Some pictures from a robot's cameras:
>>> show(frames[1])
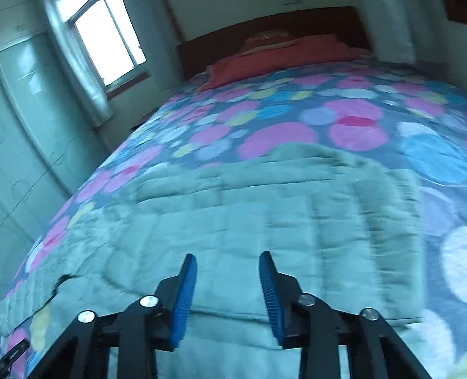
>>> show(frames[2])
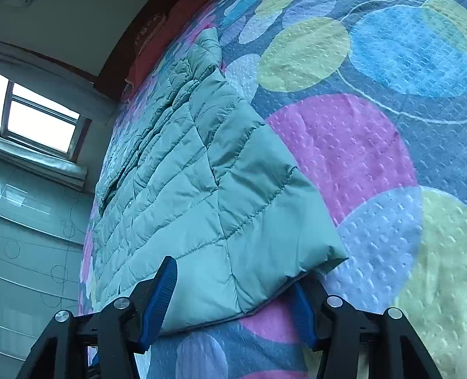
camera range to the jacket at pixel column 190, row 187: 7.5 inches.
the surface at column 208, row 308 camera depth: 4.4 inches.
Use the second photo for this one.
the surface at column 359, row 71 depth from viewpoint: 4.6 inches.
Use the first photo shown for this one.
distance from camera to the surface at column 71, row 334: 1.8 inches.
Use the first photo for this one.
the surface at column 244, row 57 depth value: 44.6 inches.
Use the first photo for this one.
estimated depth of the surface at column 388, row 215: 7.3 inches.
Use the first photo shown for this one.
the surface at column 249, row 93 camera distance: 30.9 inches.
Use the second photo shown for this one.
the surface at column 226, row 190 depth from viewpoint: 6.0 inches.
